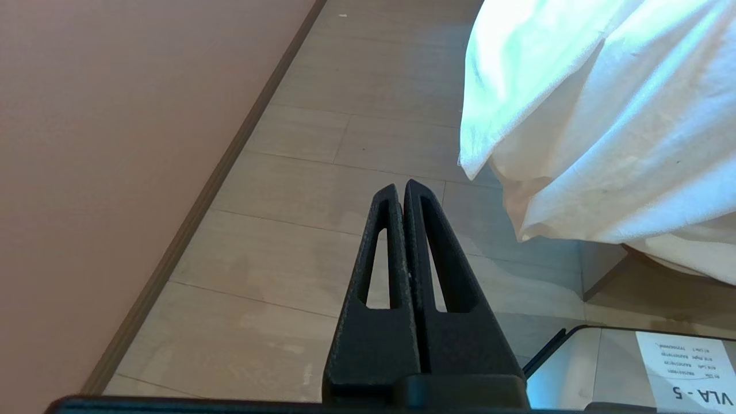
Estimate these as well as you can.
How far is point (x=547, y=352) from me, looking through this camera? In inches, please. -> 19.3 in.
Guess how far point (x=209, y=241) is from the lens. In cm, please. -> 90.6 cm.
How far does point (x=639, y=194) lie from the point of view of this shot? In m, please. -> 0.314 m.
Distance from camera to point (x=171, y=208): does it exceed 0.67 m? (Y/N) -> Y.
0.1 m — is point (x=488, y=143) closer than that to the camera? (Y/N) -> N.
